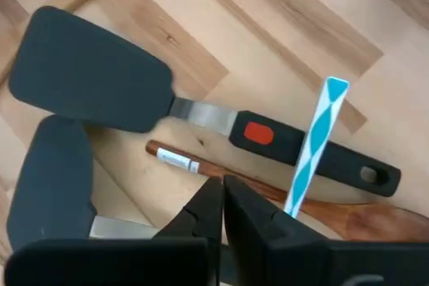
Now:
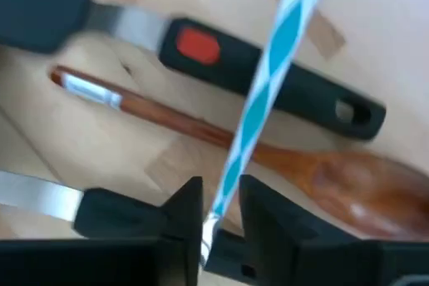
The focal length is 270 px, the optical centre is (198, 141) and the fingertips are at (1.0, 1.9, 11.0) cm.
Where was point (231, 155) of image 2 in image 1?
[285, 207]
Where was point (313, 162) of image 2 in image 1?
[347, 212]
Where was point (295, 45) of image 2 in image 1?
[330, 133]
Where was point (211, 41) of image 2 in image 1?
[267, 128]
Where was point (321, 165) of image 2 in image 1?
[353, 215]
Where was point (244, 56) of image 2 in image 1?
[292, 138]
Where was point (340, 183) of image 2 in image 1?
[368, 228]
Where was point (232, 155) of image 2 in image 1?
[286, 208]
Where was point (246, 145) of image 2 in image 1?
[296, 201]
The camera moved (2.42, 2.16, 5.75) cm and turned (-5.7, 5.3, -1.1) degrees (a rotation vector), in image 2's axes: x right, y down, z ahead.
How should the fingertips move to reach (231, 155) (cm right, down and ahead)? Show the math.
In image 1: (285, 207)
Lens distortion: small
Without the rotation = (285, 207) rotated by (5.7, -5.3, 1.1) degrees = (256, 179)
Parallax in x = 256 - 231 = 25 px
Pixels from centre = 256 - 198 = 58 px
Depth = (focal length · move right - pixels from centre · move ahead) / parallax = (270 · 2.42 - 58 · 5.75) / 25 = (653.4 - 333.5) / 25 = 319.9 / 25 = 12.8 cm
Right of the camera = (x - centre x) · depth / focal length = (231 - 198) · 12.8 / 270 = 1.6 cm
Down from the camera = (y - centre y) · depth / focal length = (155 - 141) · 12.8 / 270 = 0.7 cm
From the fingertips = (right, down, depth) - fingertips = (1.6, 0.7, 12.8) - (1.0, 1.9, 11.0) = (0.6, -1.2, 1.8) cm
Between the fingers? no
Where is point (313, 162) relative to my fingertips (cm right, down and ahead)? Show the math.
In image 1: (347, 212)
Lens distortion: small
Without the rotation = (347, 212) rotated by (5.7, -5.3, 1.1) degrees = (312, 184)
Parallax in y = 184 - 162 = 22 px
Pixels from centre = 184 - 141 = 43 px
Depth = (focal length · move down - pixels from centre · move ahead) / parallax = (270 · 2.16 - 43 · 5.75) / 22 = (583.2 - 247.25) / 22 = 335.95 / 22 = 15.3 cm
Right of the camera = (x - centre x) · depth / focal length = (313 - 198) · 15.3 / 270 = 6.5 cm
Down from the camera = (y - centre y) · depth / focal length = (162 - 141) · 15.3 / 270 = 1.2 cm
From the fingertips = (right, down, depth) - fingertips = (6.5, 1.2, 15.3) - (1.0, 1.9, 11.0) = (5.5, -0.7, 4.3) cm
Between the fingers? no
